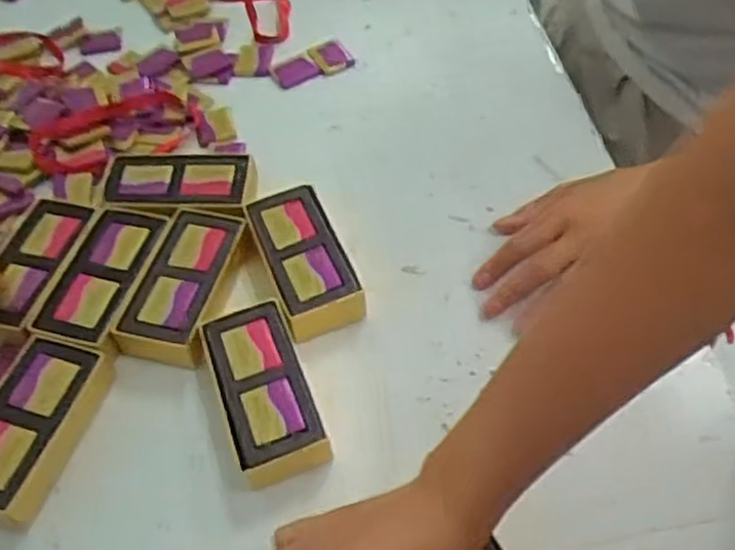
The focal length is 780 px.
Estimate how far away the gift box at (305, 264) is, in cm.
56.1
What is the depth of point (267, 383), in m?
0.48
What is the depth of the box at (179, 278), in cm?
55.6
